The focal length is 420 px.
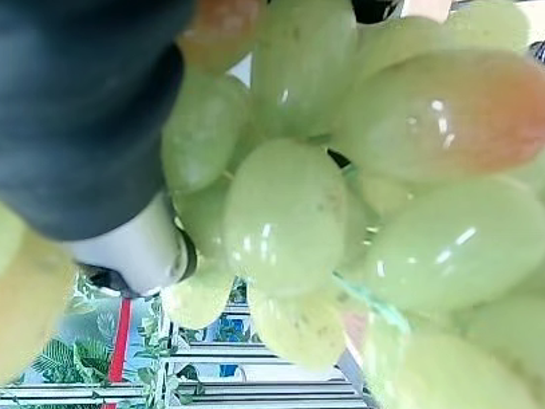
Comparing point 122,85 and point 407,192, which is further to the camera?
point 407,192

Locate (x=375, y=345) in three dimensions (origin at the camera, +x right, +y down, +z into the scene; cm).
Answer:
(2.0, 2.7, 8.7)

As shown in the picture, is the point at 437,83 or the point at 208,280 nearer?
the point at 437,83

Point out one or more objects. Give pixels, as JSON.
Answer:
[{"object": "grapes", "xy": [407, 207]}]

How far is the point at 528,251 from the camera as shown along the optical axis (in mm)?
75

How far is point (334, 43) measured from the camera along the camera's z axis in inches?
3.20

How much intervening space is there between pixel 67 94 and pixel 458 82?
59 millimetres

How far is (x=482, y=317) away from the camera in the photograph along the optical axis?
0.078 metres

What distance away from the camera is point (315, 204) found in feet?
0.261

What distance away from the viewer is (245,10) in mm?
73

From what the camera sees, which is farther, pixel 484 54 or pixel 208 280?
pixel 208 280

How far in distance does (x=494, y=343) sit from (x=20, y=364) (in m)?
0.082

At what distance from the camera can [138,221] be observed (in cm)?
6.5

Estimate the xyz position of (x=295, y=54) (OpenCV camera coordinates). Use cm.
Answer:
(0.4, -2.8, 8.1)

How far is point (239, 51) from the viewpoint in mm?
79

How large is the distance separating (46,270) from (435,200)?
0.225ft

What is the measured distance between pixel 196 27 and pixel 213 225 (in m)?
0.040

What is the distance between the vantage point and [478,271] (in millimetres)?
75
